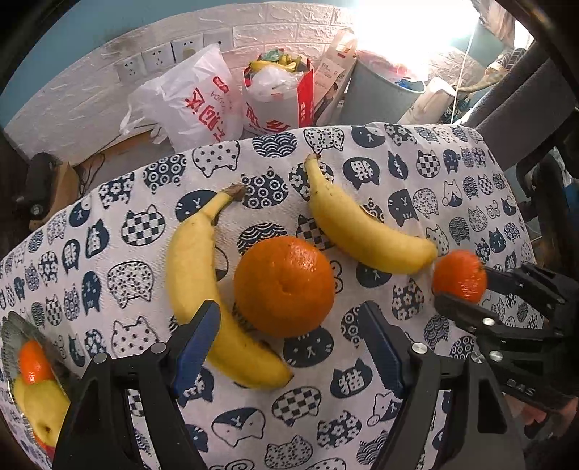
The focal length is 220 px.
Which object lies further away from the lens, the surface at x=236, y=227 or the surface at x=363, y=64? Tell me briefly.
The surface at x=363, y=64 is farther.

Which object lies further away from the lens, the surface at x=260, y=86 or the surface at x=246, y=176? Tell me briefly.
The surface at x=260, y=86 is farther.

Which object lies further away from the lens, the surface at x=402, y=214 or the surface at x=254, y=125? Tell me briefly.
The surface at x=254, y=125 is farther.

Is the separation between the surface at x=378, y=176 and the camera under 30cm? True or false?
True.

